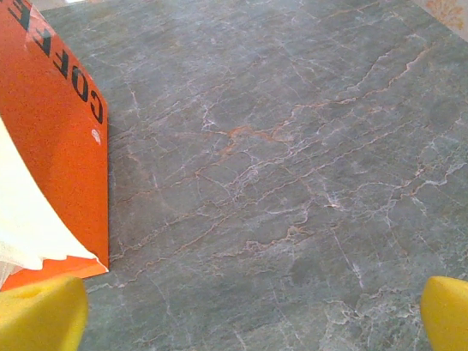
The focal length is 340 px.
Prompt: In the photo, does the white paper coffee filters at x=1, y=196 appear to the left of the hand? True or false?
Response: true

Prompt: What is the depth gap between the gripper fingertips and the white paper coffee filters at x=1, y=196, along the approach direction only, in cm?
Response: 4.1

